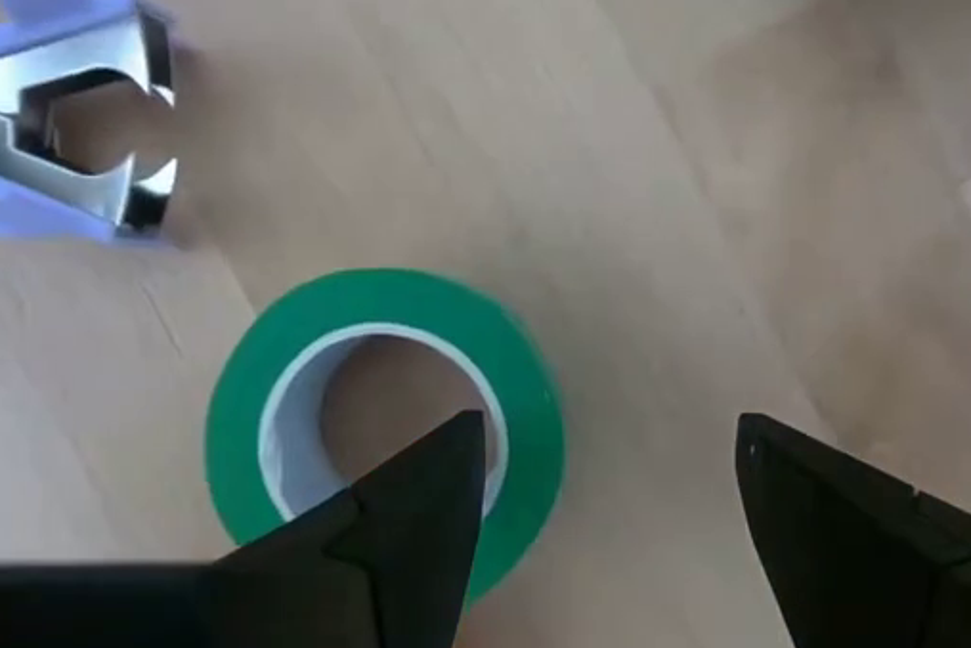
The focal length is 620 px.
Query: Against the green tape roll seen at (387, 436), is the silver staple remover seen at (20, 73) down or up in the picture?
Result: up
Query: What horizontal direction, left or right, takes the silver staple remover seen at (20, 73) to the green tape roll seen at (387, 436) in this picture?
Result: right
